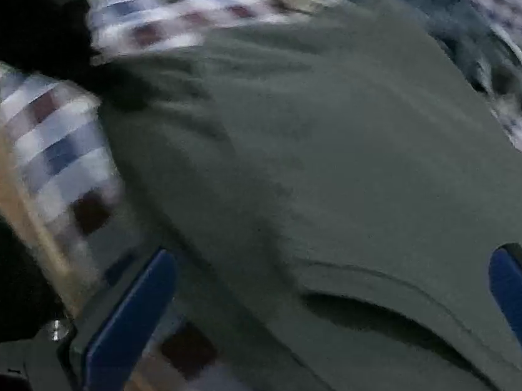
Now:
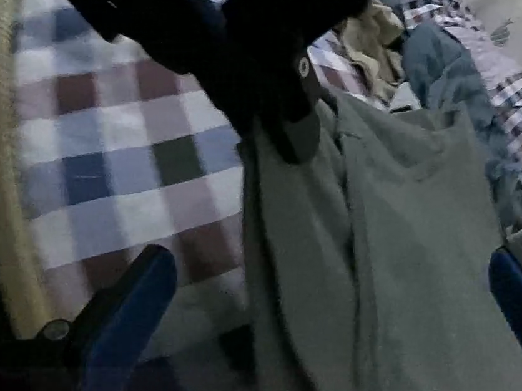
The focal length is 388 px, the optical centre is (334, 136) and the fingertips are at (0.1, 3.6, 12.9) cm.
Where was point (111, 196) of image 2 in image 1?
[78, 159]
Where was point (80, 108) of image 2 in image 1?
[49, 113]
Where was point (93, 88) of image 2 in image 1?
[54, 98]
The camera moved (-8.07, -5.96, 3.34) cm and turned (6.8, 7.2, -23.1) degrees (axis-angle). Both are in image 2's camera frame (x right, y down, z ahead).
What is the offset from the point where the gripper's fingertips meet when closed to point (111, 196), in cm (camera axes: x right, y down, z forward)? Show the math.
Same point in image 1: (78, 159)
Lens distortion: too large to triangulate
Estimated depth ≈ 14.8 cm
Right of the camera ≈ -9.8 cm
Down from the camera ≈ 2.7 cm
From the fingertips = (right, down, depth) - fingertips = (-9.8, 2.7, 14.8) - (0.1, 3.6, 12.9) = (-9.9, -0.9, 1.9) cm
Between the fingers? no
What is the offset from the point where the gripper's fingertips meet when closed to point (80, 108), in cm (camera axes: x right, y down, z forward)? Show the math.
Same point in image 1: (49, 113)
Lens distortion: too large to triangulate
Estimated depth ≈ 16.1 cm
Right of the camera ≈ -12.6 cm
Down from the camera ≈ -1.4 cm
From the fingertips = (right, down, depth) - fingertips = (-12.6, -1.4, 16.1) - (0.1, 3.6, 12.9) = (-12.7, -5.0, 3.2) cm
Between the fingers? no
